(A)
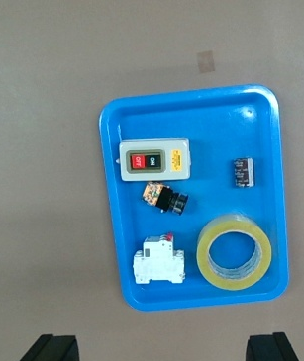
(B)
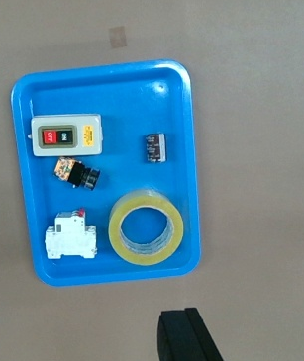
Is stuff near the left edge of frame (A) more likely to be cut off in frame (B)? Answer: Yes
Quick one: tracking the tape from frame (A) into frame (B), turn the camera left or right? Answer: Left
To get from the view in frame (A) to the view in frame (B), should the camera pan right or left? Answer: Right
